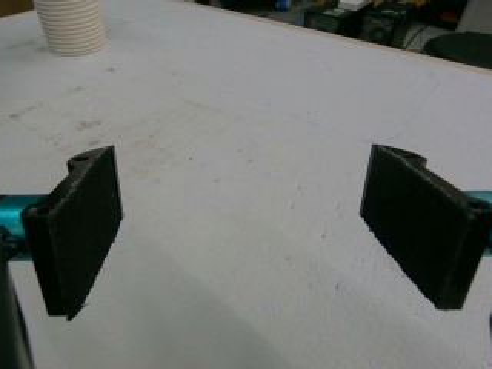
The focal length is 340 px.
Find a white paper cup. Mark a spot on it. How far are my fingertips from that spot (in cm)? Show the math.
Where the fingertips would meet: pixel (241, 203), depth: about 11.2 cm
White paper cup: pixel (69, 17), depth: about 38.3 cm
Forward = object depth - fingertip depth = 38.3 - 11.2 = 27.1 cm
Right of the fingertips: about -17.6 cm
Down from the fingertips: about -19.9 cm
Distance = sqrt(forward^2 + right^2 + down^2) = sqrt(27.1^2 + (-17.6)^2 + (-19.9)^2) = 37.9 cm
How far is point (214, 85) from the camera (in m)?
0.34
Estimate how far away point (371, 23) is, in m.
1.50
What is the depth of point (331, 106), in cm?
30.6
